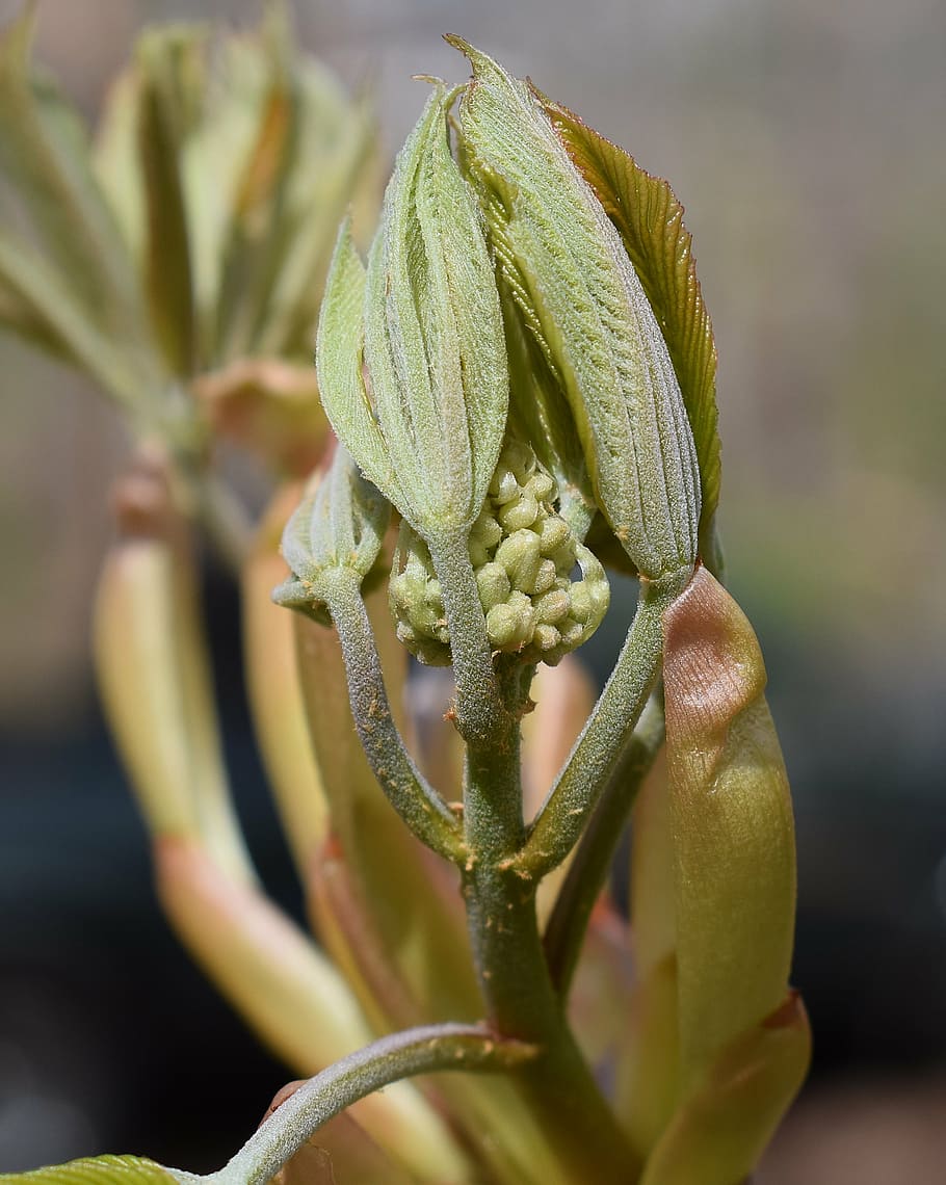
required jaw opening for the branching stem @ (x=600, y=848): 3 mm
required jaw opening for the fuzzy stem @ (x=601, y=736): 3 mm
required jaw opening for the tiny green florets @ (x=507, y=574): 12 mm
